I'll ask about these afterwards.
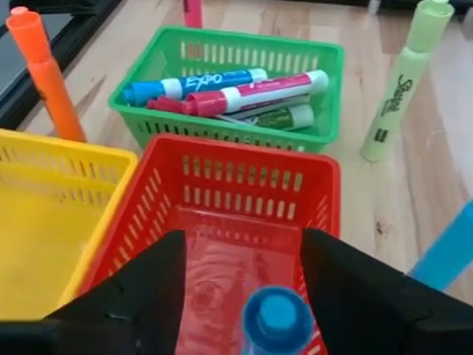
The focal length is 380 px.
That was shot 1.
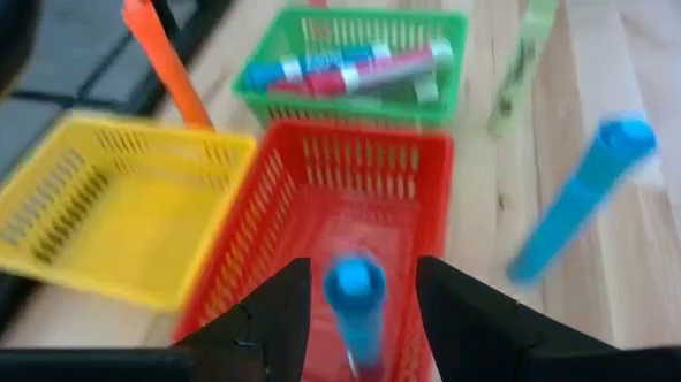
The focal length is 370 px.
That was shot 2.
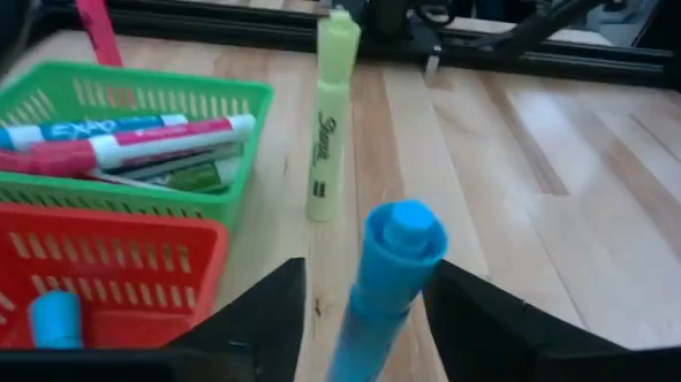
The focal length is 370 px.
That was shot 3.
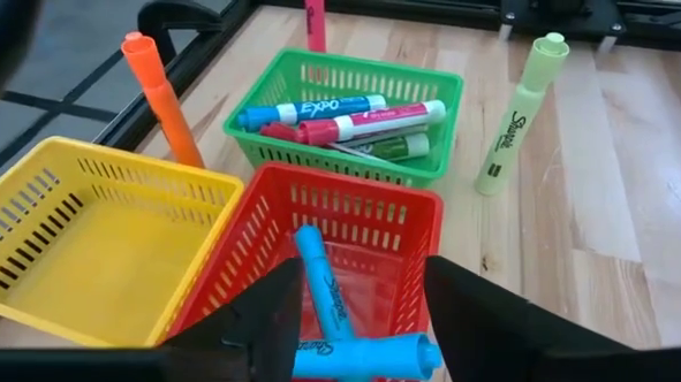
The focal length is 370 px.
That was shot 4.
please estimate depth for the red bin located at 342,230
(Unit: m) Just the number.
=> 0.253
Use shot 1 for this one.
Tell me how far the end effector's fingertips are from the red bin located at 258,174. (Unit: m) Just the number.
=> 0.126
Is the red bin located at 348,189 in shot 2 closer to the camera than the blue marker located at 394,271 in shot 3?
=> no
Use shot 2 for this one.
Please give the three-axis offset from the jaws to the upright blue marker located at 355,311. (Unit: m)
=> left 0.004 / down 0.007 / back 0.008
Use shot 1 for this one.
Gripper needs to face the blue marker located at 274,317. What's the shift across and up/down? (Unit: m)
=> right 0.005 / down 0.008
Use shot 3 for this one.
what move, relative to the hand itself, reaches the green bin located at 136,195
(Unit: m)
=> left 0.097 / up 0.006 / forward 0.059
